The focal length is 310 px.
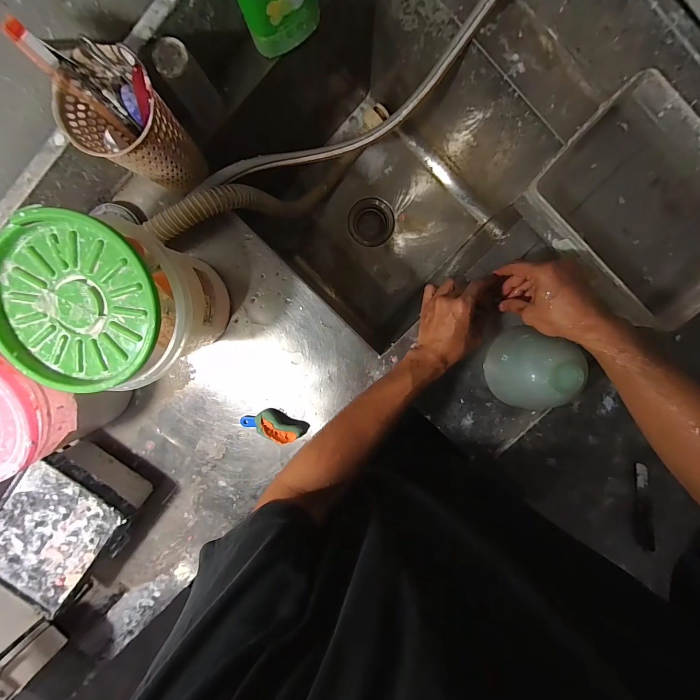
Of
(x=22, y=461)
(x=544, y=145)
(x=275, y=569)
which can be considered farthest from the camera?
(x=544, y=145)

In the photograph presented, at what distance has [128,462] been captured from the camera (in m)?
0.500

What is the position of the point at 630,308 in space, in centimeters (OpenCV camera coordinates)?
(37.9, -5.6, 41.4)

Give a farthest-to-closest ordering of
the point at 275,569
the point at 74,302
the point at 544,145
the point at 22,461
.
the point at 544,145, the point at 22,461, the point at 74,302, the point at 275,569

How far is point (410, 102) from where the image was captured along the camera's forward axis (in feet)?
1.564

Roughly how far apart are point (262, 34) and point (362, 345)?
1.368ft

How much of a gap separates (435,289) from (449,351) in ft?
0.325

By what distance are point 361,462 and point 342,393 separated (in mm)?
154

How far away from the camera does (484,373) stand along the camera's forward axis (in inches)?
18.79

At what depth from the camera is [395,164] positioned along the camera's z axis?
28.09 inches

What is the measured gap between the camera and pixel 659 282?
440 millimetres

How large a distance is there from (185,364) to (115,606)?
44.7 centimetres

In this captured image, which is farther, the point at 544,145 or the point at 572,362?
the point at 544,145

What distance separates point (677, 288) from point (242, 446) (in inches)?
26.97

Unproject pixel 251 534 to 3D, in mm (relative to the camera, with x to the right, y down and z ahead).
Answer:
(-87, 164, 272)

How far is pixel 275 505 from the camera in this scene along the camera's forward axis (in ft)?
0.960

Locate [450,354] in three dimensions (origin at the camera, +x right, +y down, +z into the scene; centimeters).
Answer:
(13.3, 0.5, 40.4)

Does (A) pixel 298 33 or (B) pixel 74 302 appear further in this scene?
(A) pixel 298 33

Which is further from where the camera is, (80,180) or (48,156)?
(80,180)

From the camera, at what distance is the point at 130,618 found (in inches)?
21.12

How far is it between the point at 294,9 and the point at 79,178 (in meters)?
0.338

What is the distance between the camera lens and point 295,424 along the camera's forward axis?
482mm

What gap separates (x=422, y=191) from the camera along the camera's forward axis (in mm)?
714
